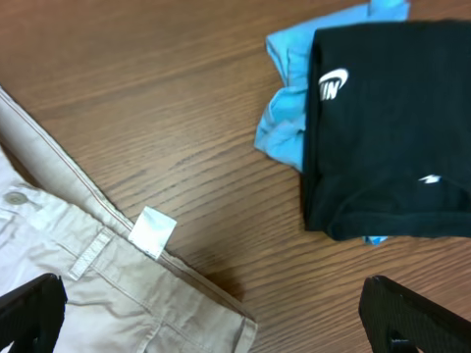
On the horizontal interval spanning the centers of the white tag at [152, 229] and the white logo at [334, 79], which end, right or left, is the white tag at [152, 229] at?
left
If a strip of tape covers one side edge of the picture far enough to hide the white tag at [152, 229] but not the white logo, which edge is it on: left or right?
left
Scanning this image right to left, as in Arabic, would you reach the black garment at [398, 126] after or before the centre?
before
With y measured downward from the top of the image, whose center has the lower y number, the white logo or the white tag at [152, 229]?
the white logo
